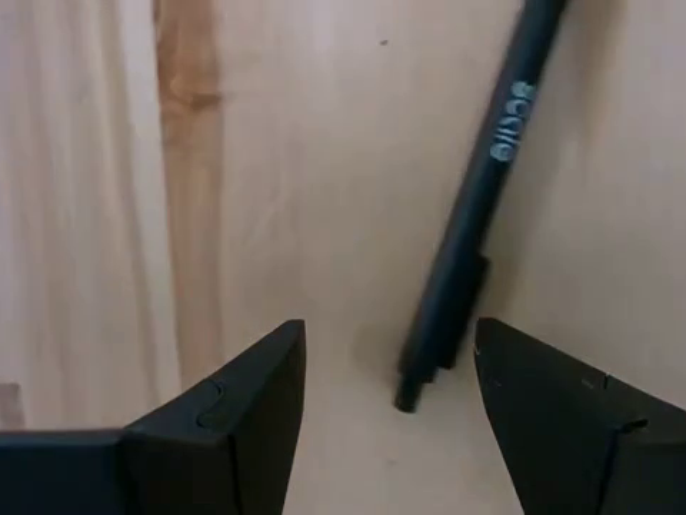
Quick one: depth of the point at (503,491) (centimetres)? Somewhere near 12.6 centimetres.
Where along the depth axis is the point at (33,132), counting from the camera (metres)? It's 0.121 metres away.
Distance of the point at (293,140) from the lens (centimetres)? 11.8 centimetres from the camera.
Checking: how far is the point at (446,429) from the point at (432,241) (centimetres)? Best guess: 5.2 centimetres.
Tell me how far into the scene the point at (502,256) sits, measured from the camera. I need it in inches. I'd say 4.7 inches.
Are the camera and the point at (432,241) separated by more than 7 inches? no
